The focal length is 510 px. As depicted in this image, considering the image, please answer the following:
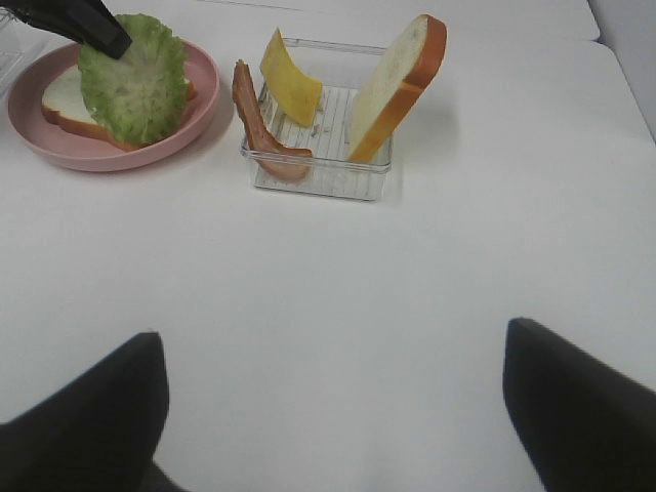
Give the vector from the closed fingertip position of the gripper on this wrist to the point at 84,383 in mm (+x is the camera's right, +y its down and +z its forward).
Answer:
(-44, -3, -28)

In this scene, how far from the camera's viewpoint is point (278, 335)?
38.5 cm

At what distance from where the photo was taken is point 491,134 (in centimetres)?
54.1

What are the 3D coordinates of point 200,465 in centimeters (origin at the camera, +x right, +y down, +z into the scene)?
(-8.1, 15.1, 32.6)

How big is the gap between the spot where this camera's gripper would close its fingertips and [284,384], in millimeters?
256

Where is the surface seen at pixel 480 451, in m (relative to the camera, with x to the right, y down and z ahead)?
(0.099, 0.147, 0.337)

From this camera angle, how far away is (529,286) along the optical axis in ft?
1.38

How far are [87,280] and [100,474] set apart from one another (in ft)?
1.17

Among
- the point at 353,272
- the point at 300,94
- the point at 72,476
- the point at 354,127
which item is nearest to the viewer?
the point at 72,476

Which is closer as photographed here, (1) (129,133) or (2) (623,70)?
(1) (129,133)

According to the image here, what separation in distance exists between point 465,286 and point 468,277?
0.40 inches

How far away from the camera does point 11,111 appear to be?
1.623ft

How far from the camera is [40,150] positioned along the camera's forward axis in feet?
1.51

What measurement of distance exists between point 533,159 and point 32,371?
474 mm

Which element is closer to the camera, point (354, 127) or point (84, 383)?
point (84, 383)

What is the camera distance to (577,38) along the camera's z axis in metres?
0.67

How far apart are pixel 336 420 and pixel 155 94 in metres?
0.33

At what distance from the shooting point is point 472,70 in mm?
616

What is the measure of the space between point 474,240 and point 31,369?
358 mm

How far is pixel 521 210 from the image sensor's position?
474mm

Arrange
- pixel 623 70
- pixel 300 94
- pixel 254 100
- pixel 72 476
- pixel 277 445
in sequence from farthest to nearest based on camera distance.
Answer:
pixel 623 70, pixel 300 94, pixel 254 100, pixel 277 445, pixel 72 476

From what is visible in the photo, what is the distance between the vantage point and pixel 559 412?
97 millimetres

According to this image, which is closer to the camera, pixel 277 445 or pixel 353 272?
pixel 277 445

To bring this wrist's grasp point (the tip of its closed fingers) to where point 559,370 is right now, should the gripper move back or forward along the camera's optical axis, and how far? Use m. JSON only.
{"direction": "back", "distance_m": 0.025}

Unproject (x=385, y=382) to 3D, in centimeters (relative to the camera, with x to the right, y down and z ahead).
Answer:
(4.1, 11.1, 36.5)

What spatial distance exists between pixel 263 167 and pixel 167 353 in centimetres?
18.0

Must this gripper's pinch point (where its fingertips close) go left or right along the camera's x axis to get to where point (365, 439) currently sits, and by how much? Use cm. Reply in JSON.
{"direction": "right", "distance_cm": 2.4}
